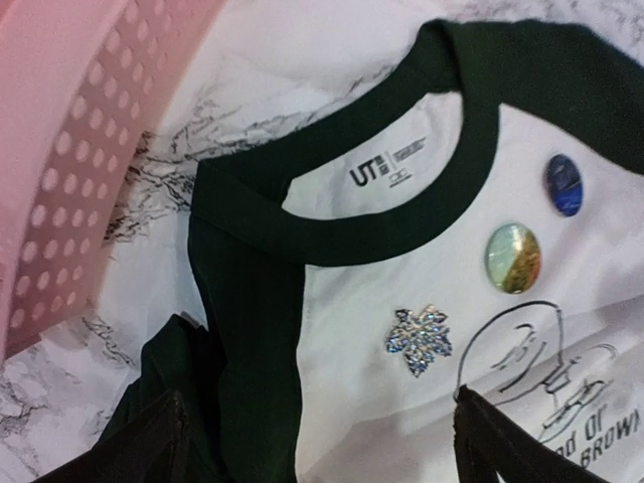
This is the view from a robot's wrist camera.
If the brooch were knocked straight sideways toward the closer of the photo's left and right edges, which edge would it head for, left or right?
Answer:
right
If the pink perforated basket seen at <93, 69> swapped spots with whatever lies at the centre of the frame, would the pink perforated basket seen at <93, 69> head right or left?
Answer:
right
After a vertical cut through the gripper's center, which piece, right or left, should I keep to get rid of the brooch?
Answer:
left
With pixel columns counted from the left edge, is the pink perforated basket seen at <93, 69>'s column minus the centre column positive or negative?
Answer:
negative
